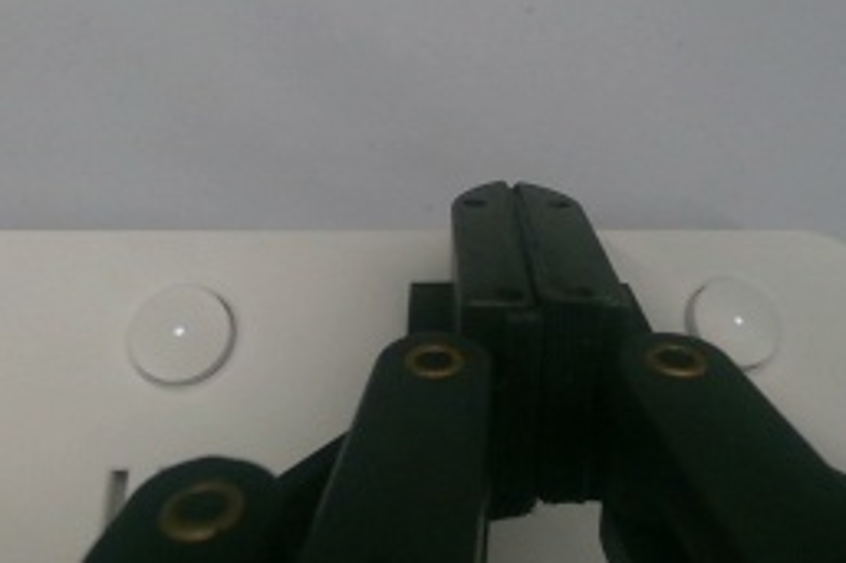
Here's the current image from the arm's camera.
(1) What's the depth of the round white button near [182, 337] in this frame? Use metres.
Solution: Around 0.10 m
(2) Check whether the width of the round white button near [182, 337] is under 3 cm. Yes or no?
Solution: Yes
